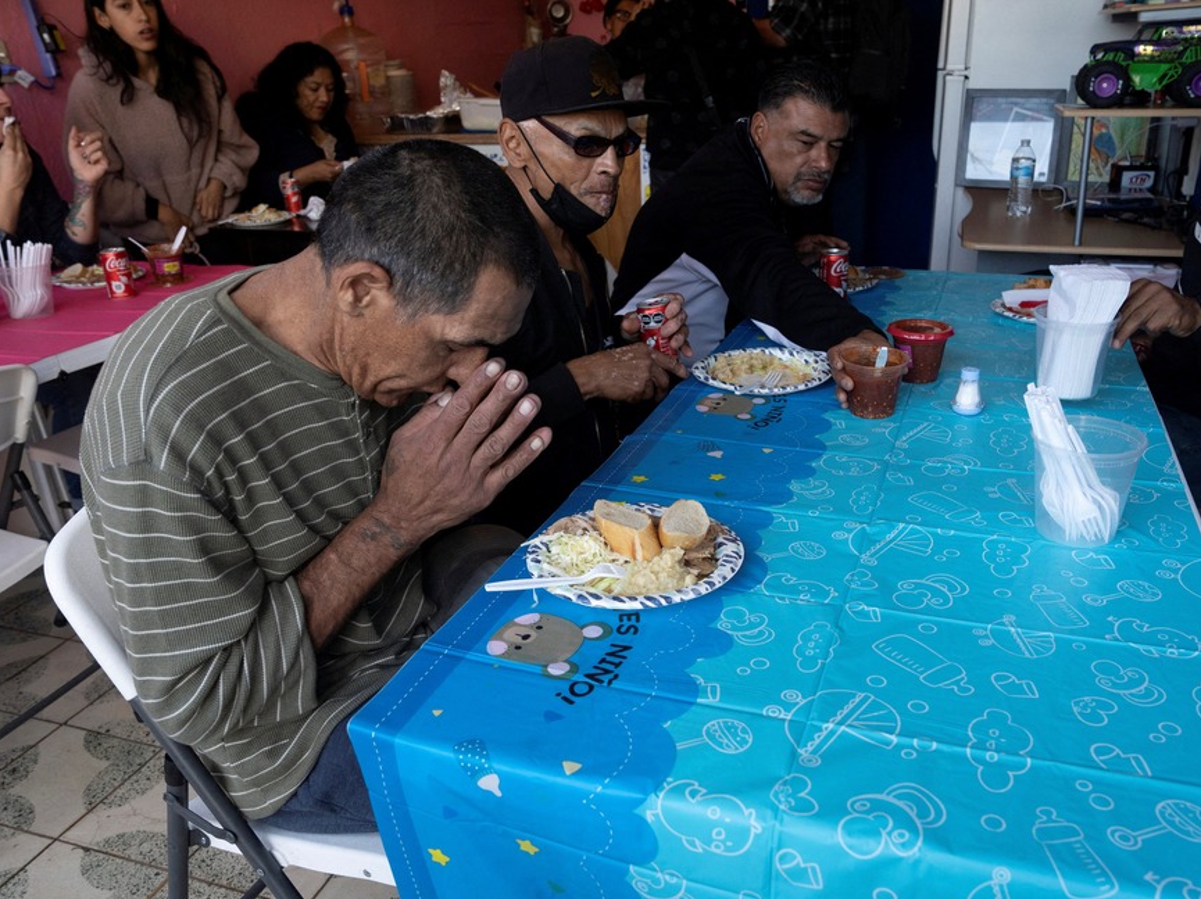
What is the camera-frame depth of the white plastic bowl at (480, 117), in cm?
504.7
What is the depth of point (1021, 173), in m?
3.752
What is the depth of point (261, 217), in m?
4.113
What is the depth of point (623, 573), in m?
1.180
